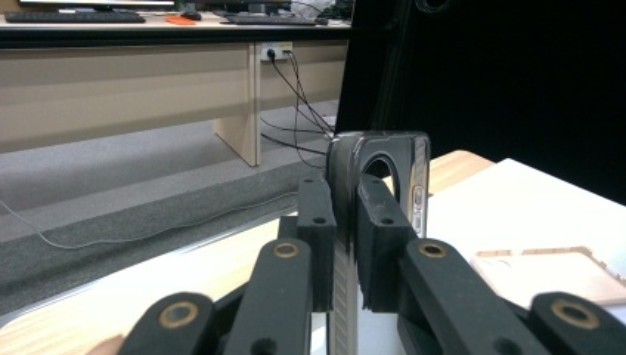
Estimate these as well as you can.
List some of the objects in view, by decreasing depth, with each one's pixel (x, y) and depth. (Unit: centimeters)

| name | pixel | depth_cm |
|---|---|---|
| white power outlet | [281, 49] | 153.2 |
| black keyboard | [234, 19] | 151.3 |
| black keyboard | [132, 18] | 130.2 |
| wooden desk | [62, 83] | 116.8 |
| beige plastic tray | [521, 275] | 37.4 |
| wooden desk | [111, 305] | 32.8 |

